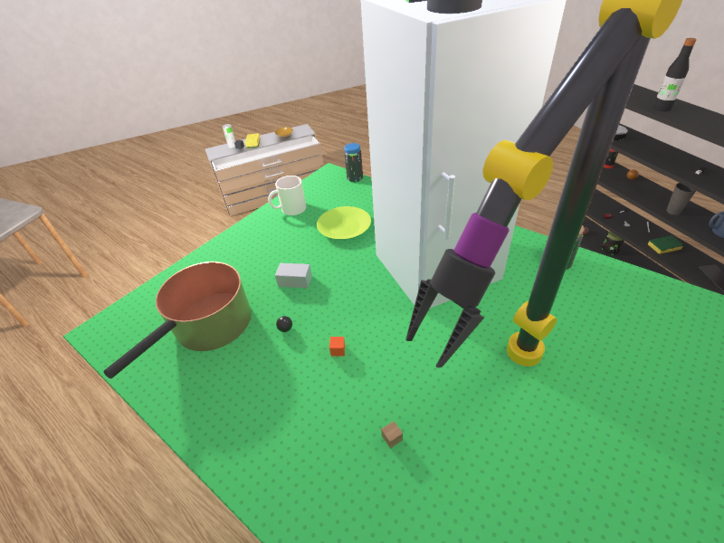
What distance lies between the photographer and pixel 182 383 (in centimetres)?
94.0

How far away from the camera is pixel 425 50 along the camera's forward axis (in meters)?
0.642

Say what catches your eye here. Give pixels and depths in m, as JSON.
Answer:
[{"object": "jar", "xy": [353, 162], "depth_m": 1.461}, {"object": "block", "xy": [293, 275], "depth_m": 1.111}, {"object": "cube", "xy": [392, 434], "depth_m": 0.787}, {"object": "mug", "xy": [290, 196], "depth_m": 1.345}]

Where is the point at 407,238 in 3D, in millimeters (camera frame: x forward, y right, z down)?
(957, 106, -76)

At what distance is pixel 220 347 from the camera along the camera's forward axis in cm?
100.5

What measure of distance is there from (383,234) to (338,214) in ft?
1.003

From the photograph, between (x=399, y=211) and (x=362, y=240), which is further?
(x=362, y=240)

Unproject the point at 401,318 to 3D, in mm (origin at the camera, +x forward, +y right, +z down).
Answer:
(1035, 98, 117)

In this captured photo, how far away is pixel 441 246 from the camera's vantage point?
3.015 feet

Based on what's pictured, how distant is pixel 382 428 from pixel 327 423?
120mm

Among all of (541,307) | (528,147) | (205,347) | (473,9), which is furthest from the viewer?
(205,347)

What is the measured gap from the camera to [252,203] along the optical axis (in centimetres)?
272.6

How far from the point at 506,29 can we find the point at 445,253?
0.394 meters

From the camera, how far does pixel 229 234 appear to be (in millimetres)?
1340

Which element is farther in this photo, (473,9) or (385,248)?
(385,248)

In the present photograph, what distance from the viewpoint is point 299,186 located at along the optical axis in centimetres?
134.3

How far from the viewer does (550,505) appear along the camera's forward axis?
709 millimetres

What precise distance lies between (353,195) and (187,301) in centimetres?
65.9
